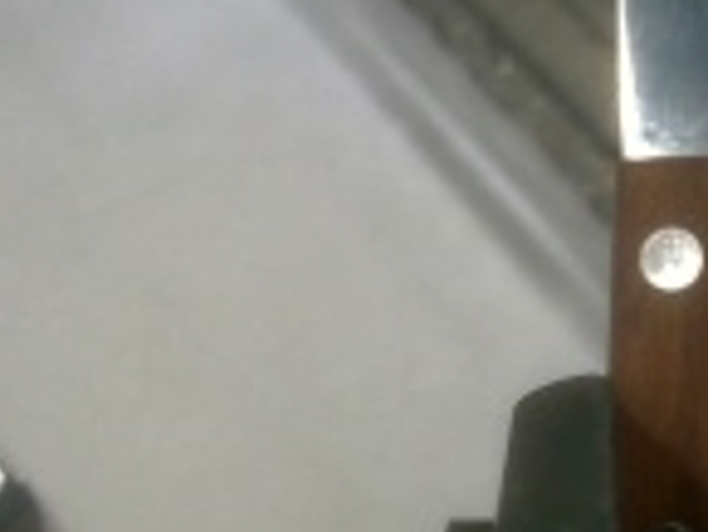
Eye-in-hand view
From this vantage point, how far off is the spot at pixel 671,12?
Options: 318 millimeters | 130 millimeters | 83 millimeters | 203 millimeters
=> 83 millimeters
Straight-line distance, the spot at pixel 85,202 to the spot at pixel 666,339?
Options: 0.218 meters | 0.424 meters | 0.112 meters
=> 0.218 meters
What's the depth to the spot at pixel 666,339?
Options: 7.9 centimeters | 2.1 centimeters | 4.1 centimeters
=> 7.9 centimeters
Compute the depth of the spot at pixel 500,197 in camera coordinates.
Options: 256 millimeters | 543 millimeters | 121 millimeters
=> 256 millimeters
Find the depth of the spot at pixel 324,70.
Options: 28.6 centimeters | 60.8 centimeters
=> 28.6 centimeters
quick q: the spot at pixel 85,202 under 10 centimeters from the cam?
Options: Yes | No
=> No
